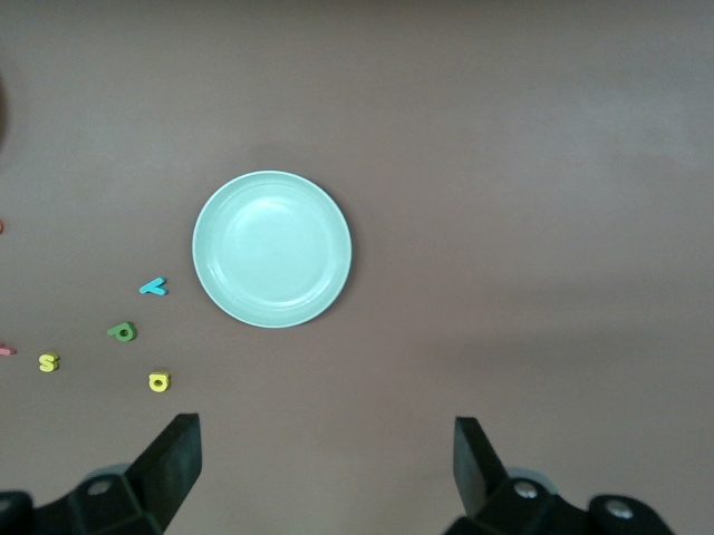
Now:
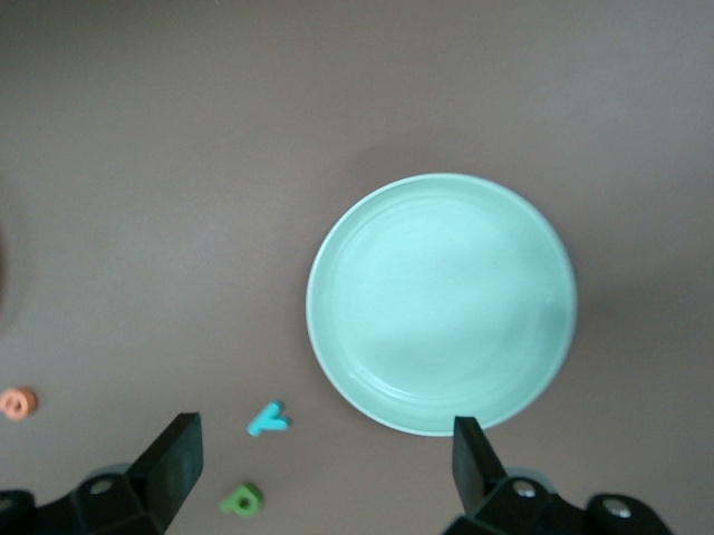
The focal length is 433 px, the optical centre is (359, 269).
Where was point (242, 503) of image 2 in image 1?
[122, 332]
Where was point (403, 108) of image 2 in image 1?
[292, 127]
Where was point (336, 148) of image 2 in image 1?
[245, 137]
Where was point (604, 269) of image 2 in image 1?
[377, 261]
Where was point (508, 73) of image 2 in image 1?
[358, 129]
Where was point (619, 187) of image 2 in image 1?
[399, 218]
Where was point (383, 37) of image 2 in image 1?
[293, 80]
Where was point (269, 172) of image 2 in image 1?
[200, 136]
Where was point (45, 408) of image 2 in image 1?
[7, 234]
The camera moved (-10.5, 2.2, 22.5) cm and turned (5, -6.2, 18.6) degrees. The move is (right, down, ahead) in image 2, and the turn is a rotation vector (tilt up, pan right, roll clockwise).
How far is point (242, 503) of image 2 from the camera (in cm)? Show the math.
Match in image 1: (122, 332)
Lens distortion: small
With the camera's turn undone = (122, 332) rotated by (-5, 6.2, -18.6) degrees = (211, 430)
Disparity in y = 430 - 503 = -73 px
Pixels from centre = 430 - 269 = 161 px
Depth = (focal length * move down - pixels from centre * move ahead) / disparity = (433 * 2.2 - 161 * 22.5) / (-73) = (952.6 - 3622.5) / (-73) = -2669.9 / (-73) = 36.6 cm
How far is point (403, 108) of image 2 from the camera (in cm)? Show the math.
Match in image 1: (292, 127)
Lens distortion: small
With the camera's turn undone = (292, 127) rotated by (-5, 6.2, -18.6) degrees = (305, 189)
Disparity in x = 305 - 403 = -98 px
Pixels from centre = 305 - 359 = -54 px
Depth = (focal length * move right - pixels from centre * move ahead) / disparity = (433 * (-10.5) - (-54) * 22.5) / (-98) = (-4546.5 - (-1215)) / (-98) = -3331.5 / (-98) = 34.0 cm
